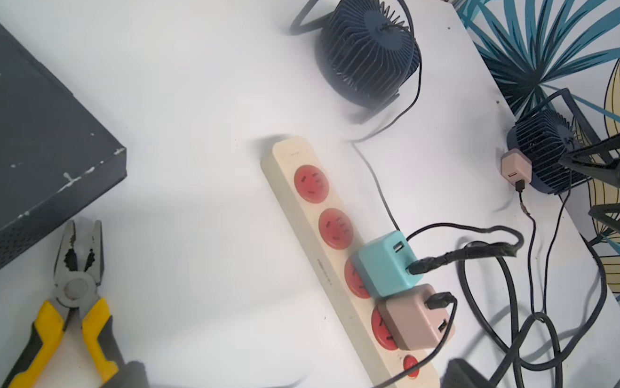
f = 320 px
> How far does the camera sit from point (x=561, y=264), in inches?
20.4 inches
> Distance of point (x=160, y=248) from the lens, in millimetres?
237 millimetres
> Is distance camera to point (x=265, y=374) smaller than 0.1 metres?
no
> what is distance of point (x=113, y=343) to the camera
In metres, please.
0.191 metres
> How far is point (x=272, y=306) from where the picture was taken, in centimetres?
26.3 centimetres
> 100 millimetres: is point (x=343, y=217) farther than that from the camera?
yes
